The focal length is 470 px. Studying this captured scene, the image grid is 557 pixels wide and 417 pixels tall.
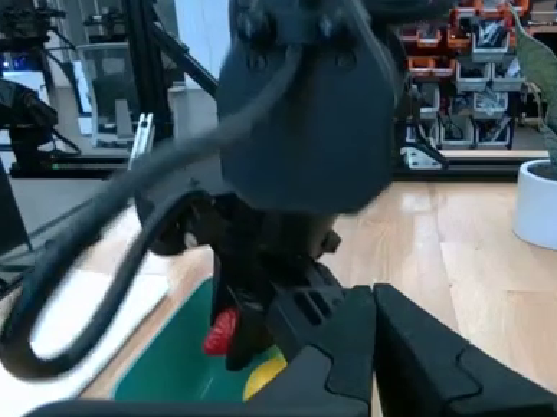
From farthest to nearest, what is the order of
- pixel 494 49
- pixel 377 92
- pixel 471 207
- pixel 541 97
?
pixel 494 49, pixel 471 207, pixel 541 97, pixel 377 92

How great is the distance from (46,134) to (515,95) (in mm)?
2002

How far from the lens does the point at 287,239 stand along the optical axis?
0.813 feet

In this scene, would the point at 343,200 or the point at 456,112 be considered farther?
the point at 456,112

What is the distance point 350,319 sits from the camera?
0.082m

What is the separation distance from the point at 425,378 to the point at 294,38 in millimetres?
120

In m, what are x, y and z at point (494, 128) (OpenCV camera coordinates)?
(1.068, -0.395, 2.212)

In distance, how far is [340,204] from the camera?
0.521 ft

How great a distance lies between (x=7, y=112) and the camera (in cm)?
80.2

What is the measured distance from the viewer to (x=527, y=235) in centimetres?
49.5

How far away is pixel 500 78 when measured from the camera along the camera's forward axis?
208.3cm

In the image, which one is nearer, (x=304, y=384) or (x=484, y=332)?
(x=304, y=384)

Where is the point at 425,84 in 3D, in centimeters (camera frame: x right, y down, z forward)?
(71.0, -59.9, 219.8)

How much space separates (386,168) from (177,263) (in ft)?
1.317

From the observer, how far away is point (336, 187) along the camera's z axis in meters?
0.158

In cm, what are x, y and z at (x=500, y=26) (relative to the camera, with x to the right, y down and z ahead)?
(99.5, -81.6, 201.3)

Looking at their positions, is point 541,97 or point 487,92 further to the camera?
point 487,92

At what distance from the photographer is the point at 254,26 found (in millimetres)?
154

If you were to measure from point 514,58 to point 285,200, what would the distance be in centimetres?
224.6

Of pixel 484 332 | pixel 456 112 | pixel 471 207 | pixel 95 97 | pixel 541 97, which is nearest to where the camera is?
pixel 484 332

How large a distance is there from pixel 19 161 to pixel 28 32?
343.0 centimetres

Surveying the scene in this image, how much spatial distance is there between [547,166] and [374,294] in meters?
0.500

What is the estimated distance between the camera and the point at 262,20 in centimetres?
15.3
